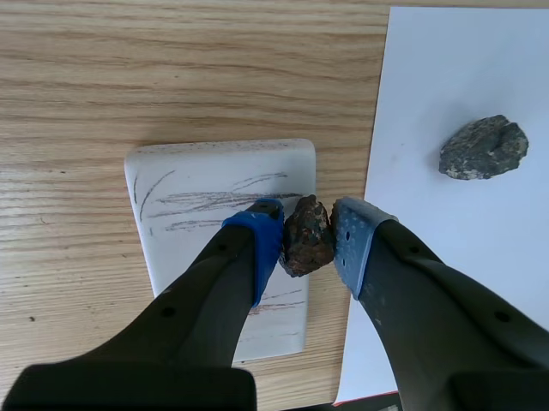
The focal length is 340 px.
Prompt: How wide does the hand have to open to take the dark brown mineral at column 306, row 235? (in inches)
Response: Around 0.7 inches.

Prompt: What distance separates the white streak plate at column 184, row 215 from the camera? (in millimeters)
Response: Around 115 millimeters.

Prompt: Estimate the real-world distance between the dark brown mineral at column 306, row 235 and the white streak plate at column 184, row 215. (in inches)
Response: Around 1.8 inches.

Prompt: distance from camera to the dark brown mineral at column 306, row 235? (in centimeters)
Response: Around 12.6 centimeters.

